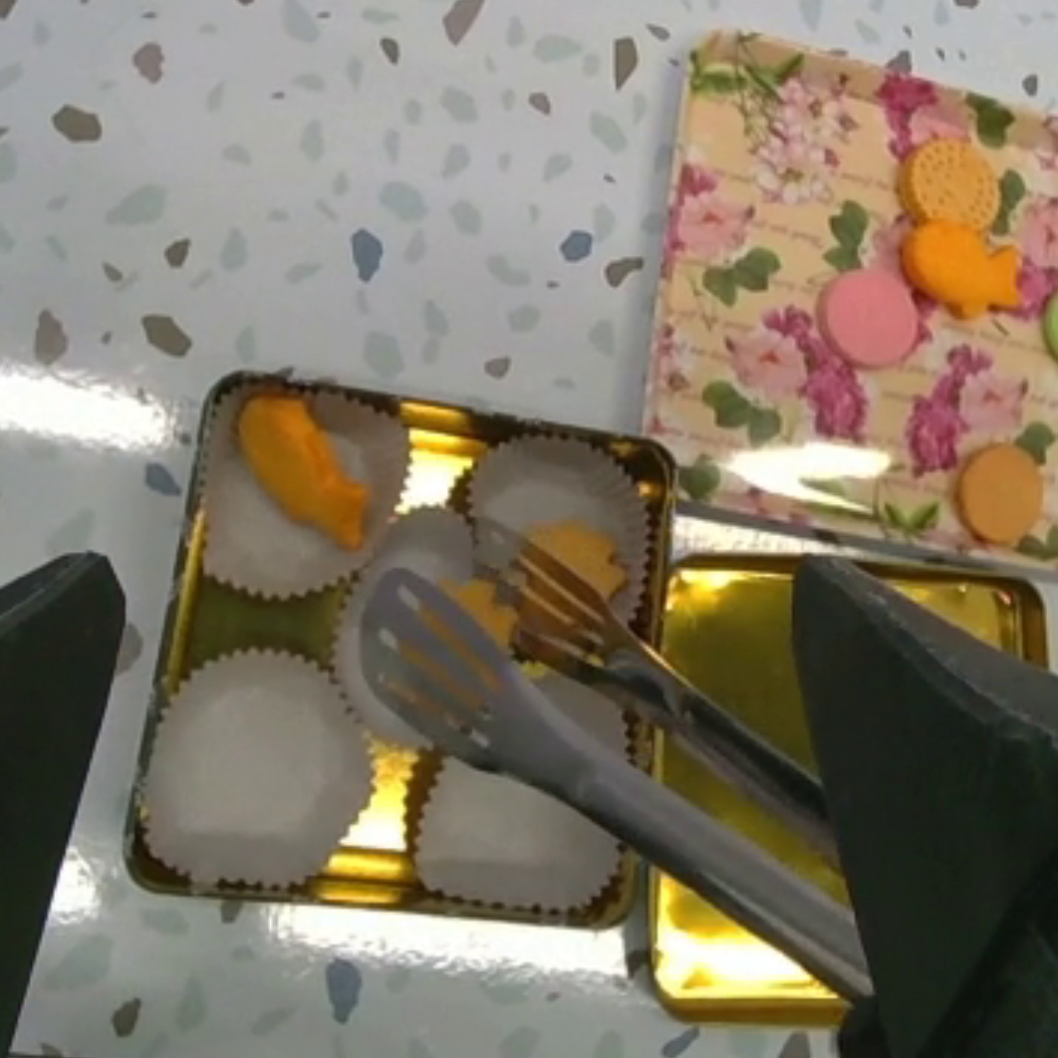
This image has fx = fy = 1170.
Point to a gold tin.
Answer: [437, 407]
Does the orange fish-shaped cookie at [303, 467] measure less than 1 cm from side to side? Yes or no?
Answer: No.
